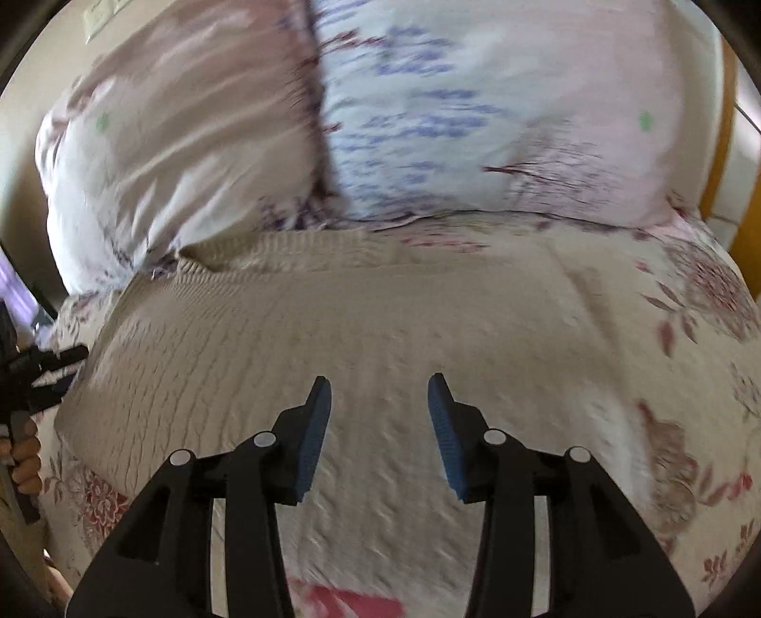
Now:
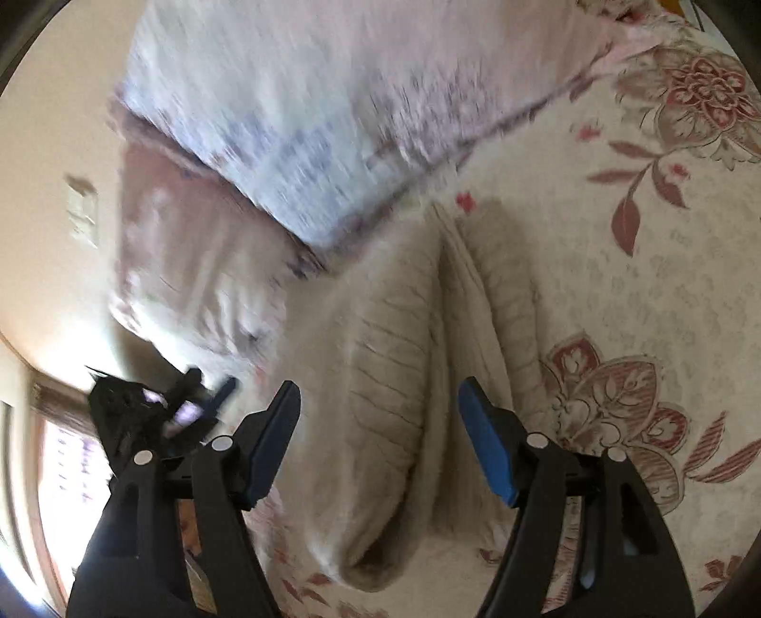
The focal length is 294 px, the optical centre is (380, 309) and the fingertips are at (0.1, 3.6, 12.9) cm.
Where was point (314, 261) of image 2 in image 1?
[319, 216]
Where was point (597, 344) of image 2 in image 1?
[652, 407]
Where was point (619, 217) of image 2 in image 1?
[662, 330]
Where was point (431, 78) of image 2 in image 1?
[590, 156]
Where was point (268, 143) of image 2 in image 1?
[430, 71]
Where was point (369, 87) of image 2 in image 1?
[554, 120]
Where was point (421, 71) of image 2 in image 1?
[590, 146]
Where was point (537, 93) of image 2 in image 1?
[622, 220]
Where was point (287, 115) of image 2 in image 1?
[477, 72]
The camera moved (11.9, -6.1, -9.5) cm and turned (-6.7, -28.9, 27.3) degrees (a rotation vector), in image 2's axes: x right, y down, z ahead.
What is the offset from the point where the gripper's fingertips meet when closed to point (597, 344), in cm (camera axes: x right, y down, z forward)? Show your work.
Match in image 1: (652, 407)
Lens distortion: too large to triangulate
Depth by eye ~ 11.2 cm
Right of the camera ~ 10.4 cm
Down from the camera ~ 1.7 cm
From the fingertips = (right, down, depth) - fingertips = (10.4, 1.7, 11.2) - (0.1, 3.6, 12.9) = (10.3, -1.9, -1.7) cm
Between the fingers? no
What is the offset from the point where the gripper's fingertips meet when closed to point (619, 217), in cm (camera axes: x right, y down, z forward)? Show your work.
Match in image 1: (662, 330)
Lens distortion: too large to triangulate
Depth by eye ~ 11.6 cm
Right of the camera ~ 13.3 cm
Down from the camera ~ -5.1 cm
From the fingertips = (right, down, depth) - fingertips = (13.3, -5.1, 11.6) - (0.1, 3.6, 12.9) = (13.2, -8.7, -1.3) cm
Between the fingers? no
